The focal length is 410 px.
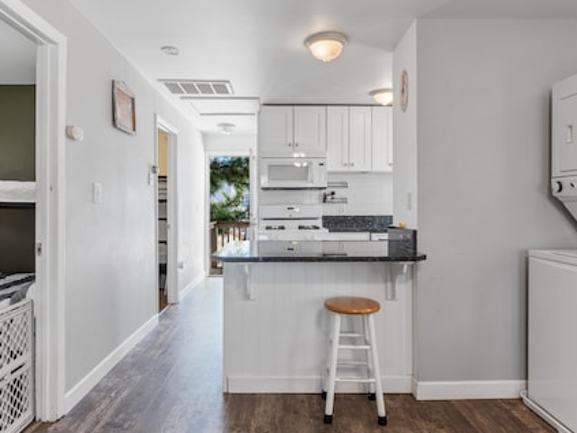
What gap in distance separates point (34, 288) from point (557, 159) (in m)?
3.03

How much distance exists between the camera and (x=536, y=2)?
2.31 metres

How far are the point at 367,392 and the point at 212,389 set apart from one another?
3.21ft

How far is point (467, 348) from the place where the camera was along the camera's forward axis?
2583 millimetres

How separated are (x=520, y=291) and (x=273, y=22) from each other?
2240mm

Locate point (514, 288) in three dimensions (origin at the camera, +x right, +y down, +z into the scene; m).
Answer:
(1.38, 0.44, 2.59)

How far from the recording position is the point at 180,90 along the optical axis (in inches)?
157

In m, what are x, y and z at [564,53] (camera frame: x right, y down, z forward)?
(1.70, -1.00, 2.54)

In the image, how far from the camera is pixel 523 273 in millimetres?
2585

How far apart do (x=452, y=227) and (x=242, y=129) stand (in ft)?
13.3

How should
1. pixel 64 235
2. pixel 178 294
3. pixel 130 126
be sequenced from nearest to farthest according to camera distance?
1. pixel 64 235
2. pixel 130 126
3. pixel 178 294

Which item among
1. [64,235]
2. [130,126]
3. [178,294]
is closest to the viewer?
[64,235]

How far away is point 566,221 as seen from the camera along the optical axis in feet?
8.48

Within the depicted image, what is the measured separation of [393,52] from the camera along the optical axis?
9.91ft

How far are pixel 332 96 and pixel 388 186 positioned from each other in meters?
1.42

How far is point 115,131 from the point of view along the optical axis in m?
2.99

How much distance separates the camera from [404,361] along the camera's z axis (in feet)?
8.79

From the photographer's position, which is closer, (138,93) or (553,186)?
(553,186)

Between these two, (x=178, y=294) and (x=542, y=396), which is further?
(x=178, y=294)

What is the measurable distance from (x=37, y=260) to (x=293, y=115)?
322 cm

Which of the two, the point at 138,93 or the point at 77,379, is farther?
the point at 138,93

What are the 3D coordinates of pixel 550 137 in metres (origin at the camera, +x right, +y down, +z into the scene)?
(1.60, -0.49, 2.54)

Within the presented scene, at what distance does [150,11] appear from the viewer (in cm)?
236
